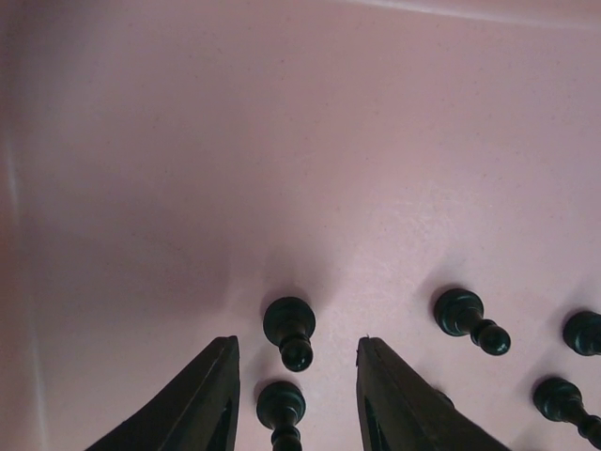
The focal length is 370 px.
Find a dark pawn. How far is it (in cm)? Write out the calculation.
Pixel: (457, 309)
Opposite edges: (436, 301), (509, 337)
Apparent size = √((509 - 436)² + (337 - 301)²) = 81 px
Real size ≈ 2.3 cm
Distance from the camera = focal length × real size / apparent size = 370 × 2.3 / 81 = 10.5 cm
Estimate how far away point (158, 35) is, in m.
0.091
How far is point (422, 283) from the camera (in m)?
0.117
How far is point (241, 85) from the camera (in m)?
0.096
